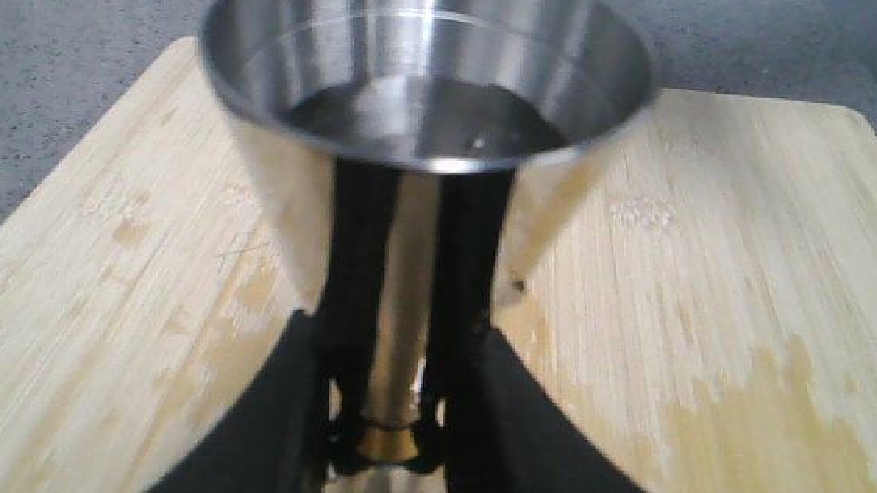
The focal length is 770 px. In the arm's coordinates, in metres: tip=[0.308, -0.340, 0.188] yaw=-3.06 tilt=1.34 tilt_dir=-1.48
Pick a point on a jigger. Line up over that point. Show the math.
Jigger: at (425, 105)
Spot straight below the gripper: (392, 474)
Error right in the image ≈ 0.004 m
Error up in the image ≈ 0.012 m
Image right, in the arm's axes = (cos(yaw), sin(yaw)) = (cos(-3.06), sin(-3.06)) = (-0.997, -0.082)
Image up, in the arm's axes = (-sin(yaw), cos(yaw)) = (0.082, -0.997)
Move = error right × image right + error up × image up = 0.004 × (-0.997, -0.082) + 0.012 × (0.082, -0.997) = (-0.003, -0.012) m
Target = tip + move = (0.308, -0.340) + (-0.003, -0.012) = (0.305, -0.352) m
Length of the move = √((-0.003)² + (-0.012)²) = 0.012 m
Lined up to begin with (within 0.02 m)? 0.012 < 0.02, so yes
